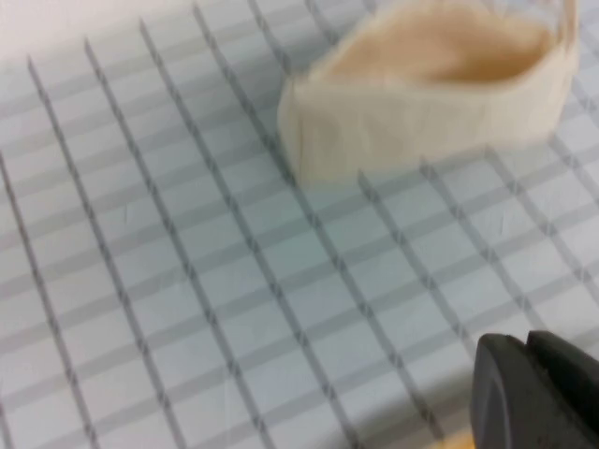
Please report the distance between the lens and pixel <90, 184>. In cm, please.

43.7 centimetres

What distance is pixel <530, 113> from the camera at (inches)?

16.5 inches

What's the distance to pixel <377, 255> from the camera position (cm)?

40.5 centimetres

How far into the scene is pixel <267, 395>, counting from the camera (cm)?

36.7 centimetres

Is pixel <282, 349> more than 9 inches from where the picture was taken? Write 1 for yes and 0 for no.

1

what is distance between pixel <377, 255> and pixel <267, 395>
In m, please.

0.124 metres

